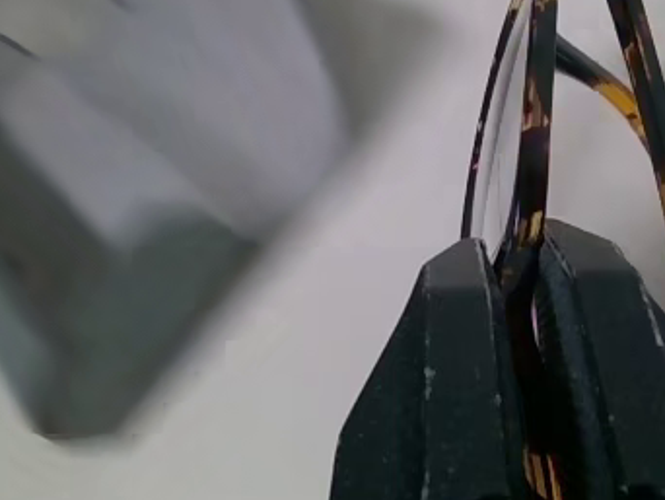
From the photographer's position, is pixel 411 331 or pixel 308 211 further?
pixel 308 211

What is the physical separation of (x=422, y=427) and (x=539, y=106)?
4.3 cm

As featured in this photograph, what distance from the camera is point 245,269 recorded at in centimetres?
19.6

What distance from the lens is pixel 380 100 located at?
0.20 meters

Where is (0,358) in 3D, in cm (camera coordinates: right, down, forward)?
(-9.0, 3.0, 22.8)

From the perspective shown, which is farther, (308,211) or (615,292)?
(308,211)

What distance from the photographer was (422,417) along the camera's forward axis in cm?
6.5

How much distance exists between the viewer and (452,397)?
0.212ft

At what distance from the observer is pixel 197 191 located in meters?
0.22

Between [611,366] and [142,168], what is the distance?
0.20 meters

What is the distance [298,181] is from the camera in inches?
7.86

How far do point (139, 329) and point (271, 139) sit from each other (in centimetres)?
6.0

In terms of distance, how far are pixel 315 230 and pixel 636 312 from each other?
0.412ft

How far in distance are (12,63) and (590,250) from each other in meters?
0.29

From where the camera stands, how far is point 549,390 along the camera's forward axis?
0.07 m

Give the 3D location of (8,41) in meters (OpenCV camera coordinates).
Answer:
(-0.129, -0.084, 0.326)

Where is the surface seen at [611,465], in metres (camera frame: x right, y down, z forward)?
(0.022, 0.017, 0.058)

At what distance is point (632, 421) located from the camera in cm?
5.9

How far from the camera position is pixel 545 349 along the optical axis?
0.07m

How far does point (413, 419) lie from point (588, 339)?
0.056 ft
